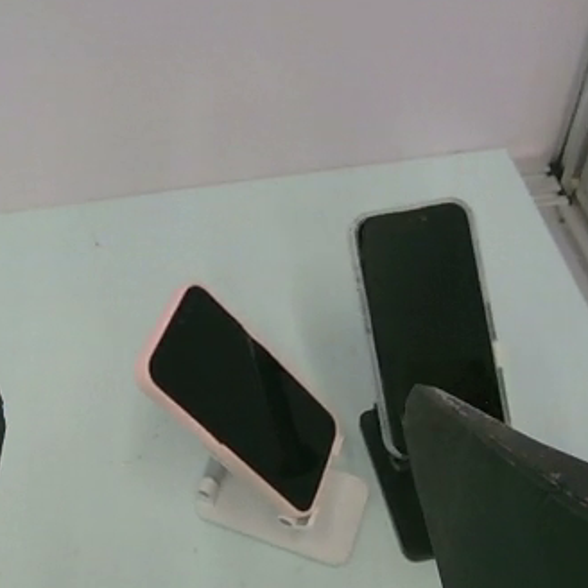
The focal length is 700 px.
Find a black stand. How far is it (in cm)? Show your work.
Location: (397, 479)
Endpoints: (372, 409), (423, 560)
Apparent size = sqrt((423 - 372)^2 + (560 - 409)^2) = 159 px
True size: about 11.3 cm
Depth = focal length * true size / apparent size = 700 * 11.3 / 159 = 49.7 cm
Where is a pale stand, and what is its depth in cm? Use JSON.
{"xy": [228, 501], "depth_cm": 49.1}
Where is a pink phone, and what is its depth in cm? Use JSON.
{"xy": [205, 366], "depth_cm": 38.7}
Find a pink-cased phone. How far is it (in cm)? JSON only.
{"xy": [221, 452], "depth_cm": 38.2}
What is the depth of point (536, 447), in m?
0.105
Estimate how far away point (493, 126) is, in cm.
68.2
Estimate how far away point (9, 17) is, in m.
0.575
